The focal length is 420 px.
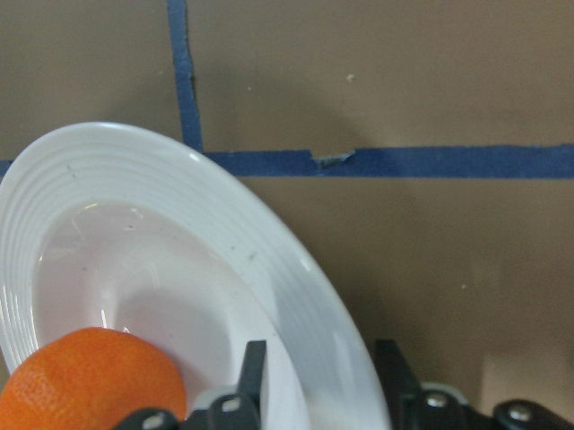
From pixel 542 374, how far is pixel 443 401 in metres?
0.044

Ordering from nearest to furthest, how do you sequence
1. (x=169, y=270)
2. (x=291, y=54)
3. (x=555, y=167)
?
(x=555, y=167), (x=291, y=54), (x=169, y=270)

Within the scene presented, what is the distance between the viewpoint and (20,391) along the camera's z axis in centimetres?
16.0

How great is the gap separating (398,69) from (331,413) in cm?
10.6

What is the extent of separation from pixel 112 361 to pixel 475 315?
14.3 cm

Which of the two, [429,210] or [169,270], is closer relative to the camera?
[429,210]

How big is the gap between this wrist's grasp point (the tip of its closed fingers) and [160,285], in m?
0.082

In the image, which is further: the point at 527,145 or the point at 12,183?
the point at 12,183

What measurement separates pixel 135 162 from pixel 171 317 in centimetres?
8.3

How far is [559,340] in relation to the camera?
12.6 centimetres

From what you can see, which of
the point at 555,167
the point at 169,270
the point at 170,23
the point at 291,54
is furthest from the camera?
the point at 169,270

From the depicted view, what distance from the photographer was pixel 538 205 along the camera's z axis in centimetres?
12.0

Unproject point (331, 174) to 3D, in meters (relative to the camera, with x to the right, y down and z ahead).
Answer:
(0.015, -0.014, 0.147)

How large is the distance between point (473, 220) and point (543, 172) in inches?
0.91

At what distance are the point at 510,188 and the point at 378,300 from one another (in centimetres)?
5.8

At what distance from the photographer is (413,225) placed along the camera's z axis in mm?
138

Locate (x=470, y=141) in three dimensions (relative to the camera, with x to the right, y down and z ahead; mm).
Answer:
(54, -22, 124)

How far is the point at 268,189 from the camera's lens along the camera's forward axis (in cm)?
16.0

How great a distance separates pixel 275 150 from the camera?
0.155 metres

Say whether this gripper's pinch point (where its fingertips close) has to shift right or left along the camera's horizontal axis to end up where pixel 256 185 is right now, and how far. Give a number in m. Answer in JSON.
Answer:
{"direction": "left", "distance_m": 0.024}

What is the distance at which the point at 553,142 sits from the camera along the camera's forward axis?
0.114 m

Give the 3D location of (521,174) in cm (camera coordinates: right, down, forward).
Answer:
(6.7, -1.2, 12.0)

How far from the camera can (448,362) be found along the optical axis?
0.144m

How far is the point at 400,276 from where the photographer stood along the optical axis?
0.473 feet

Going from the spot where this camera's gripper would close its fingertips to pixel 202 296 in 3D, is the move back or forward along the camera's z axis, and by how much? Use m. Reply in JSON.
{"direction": "forward", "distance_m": 0.024}

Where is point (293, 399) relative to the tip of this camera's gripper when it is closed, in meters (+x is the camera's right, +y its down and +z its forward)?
(-0.010, 0.017, 0.008)

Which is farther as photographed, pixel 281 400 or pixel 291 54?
pixel 281 400
